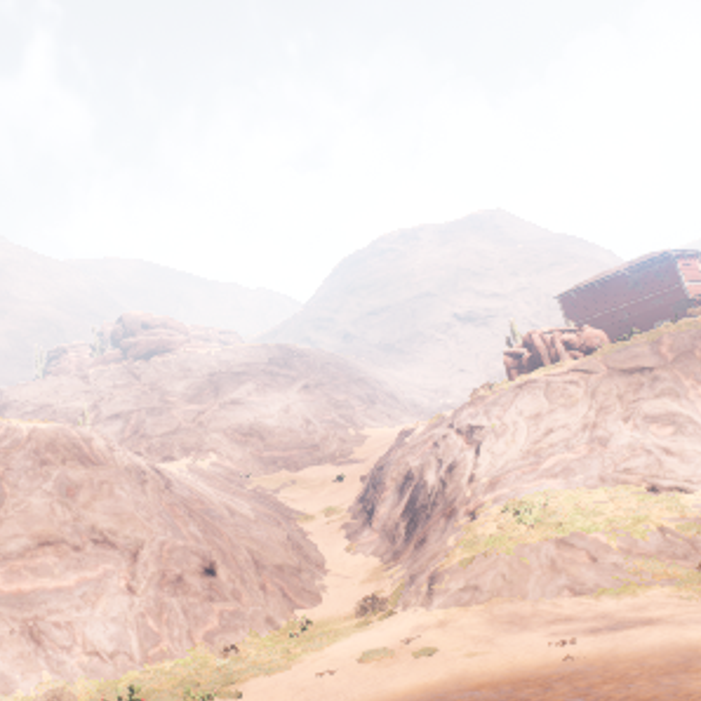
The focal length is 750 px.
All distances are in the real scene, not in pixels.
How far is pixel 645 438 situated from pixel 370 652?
46.1 feet

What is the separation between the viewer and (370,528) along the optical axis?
37288mm

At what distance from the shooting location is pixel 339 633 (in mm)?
24734

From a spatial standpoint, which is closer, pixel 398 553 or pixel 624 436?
pixel 624 436

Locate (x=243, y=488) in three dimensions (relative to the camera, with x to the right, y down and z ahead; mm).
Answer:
(-6961, 8559, 46882)

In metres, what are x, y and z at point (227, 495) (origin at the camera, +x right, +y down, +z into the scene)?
(-6.76, 7.63, 39.61)

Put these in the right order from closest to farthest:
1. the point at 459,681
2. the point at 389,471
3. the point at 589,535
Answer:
1. the point at 459,681
2. the point at 589,535
3. the point at 389,471

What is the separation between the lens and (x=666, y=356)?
32.2 metres

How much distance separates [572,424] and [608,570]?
387 inches

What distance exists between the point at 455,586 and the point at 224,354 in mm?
47368

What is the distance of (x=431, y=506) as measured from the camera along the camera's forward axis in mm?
32566

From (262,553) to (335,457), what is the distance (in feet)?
89.4

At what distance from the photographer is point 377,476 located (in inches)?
1627

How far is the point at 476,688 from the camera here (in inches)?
618

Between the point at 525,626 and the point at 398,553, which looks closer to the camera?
the point at 525,626

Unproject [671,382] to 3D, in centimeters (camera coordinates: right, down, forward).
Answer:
(1186, 114, 3089)

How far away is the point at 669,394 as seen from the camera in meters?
30.4

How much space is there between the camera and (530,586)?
2258cm

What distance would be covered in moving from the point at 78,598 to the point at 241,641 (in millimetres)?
5531

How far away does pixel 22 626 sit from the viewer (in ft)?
74.7

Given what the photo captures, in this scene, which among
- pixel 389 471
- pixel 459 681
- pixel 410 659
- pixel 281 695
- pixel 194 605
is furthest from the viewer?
pixel 389 471

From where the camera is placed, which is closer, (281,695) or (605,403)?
(281,695)

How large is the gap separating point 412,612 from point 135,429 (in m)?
41.0
